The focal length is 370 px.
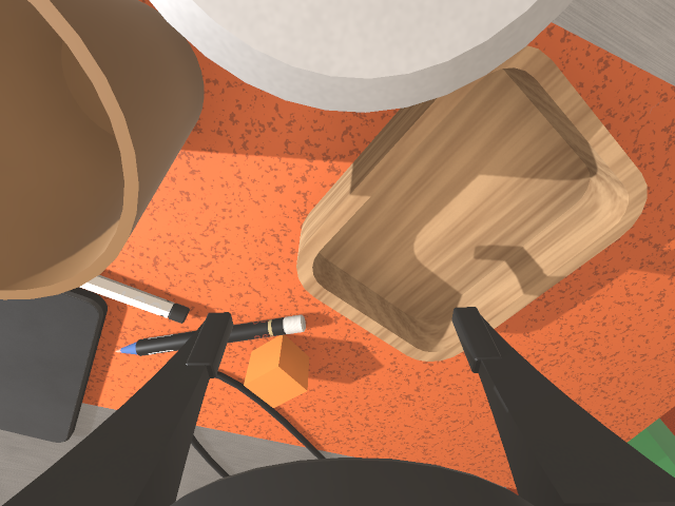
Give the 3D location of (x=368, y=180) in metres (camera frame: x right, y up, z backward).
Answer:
(0.013, 0.029, -0.152)

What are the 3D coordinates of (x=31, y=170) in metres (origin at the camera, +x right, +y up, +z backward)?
(-0.106, 0.029, -0.130)

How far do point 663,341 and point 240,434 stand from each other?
1.000 feet

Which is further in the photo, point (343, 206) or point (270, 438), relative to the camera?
point (270, 438)

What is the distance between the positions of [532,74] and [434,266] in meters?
0.104

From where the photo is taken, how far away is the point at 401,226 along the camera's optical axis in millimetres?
194

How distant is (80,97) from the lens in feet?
0.517

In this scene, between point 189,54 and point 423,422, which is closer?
point 189,54

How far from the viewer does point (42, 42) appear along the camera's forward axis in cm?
13.9

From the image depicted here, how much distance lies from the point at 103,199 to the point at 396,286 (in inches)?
5.79

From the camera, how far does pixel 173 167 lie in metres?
0.178

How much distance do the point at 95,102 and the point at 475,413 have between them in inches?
11.95

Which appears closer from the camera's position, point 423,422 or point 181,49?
point 181,49

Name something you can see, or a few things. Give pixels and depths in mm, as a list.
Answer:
- pen [236,335]: 222 mm
- tray [469,208]: 190 mm
- phone [47,361]: 232 mm
- cube [277,371]: 215 mm
- pencil [137,298]: 208 mm
- cup [76,134]: 153 mm

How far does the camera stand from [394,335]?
0.197 m

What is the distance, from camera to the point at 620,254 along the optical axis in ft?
0.689

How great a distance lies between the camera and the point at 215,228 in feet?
0.642

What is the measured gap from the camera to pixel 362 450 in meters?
0.304
